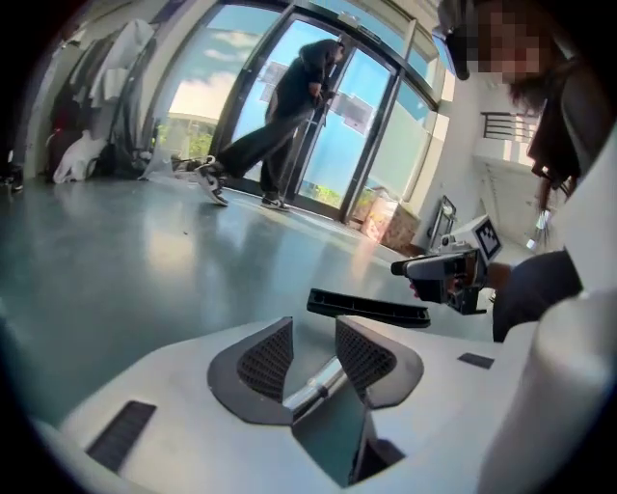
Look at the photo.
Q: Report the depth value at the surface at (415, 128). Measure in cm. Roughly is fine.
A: 150 cm
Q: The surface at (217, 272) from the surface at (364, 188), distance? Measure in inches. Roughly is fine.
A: 74 in
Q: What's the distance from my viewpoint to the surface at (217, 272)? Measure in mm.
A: 312 mm
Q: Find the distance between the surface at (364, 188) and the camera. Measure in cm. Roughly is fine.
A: 174 cm
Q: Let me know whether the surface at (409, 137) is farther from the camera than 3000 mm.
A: No
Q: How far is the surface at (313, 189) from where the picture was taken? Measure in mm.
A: 1581 mm
